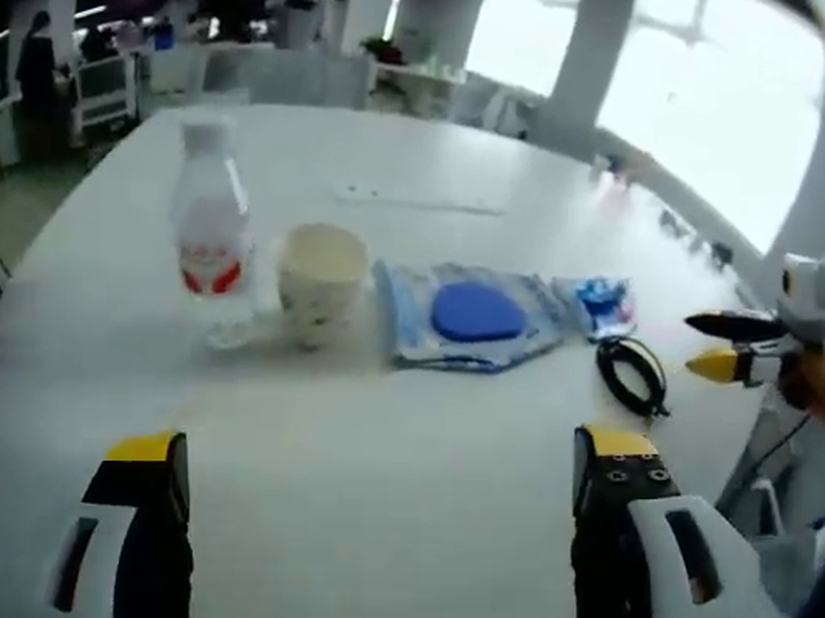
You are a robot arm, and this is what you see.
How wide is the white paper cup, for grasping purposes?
2 in
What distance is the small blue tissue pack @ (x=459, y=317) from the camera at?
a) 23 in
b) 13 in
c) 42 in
b) 13 in
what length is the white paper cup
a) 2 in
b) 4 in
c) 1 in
b) 4 in
